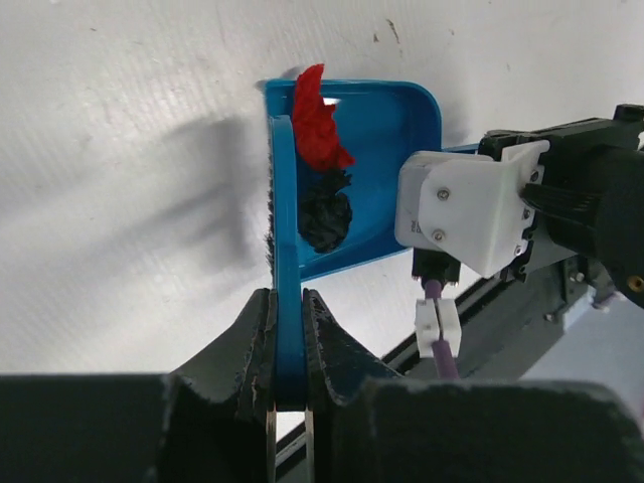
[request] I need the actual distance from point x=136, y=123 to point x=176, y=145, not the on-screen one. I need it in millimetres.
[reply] 23 mm
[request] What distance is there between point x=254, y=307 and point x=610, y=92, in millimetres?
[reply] 494 mm
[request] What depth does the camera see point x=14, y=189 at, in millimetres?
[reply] 193 mm
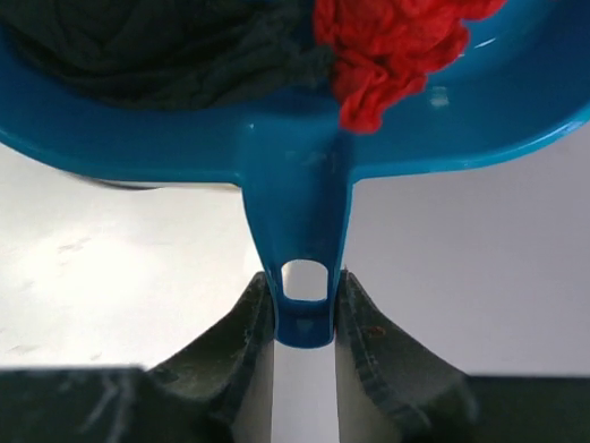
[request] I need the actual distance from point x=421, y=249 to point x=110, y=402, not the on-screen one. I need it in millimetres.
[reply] 401 mm
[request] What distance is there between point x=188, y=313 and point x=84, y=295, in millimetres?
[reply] 104 mm
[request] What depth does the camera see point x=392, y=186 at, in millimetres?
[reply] 438 mm
